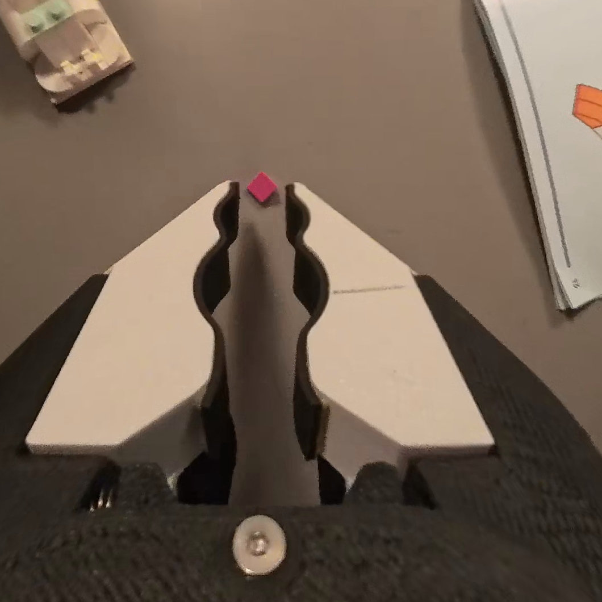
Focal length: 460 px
1. what is distance of point (273, 173) to the camera
In centimetres, please. Number only.
16.1
2. From this vantage point, how far off is point (82, 374) in centimetres? Number only.
7.5
3. I want to know how far point (375, 188) is from the camera. In centimetres, please. Number only.
16.6
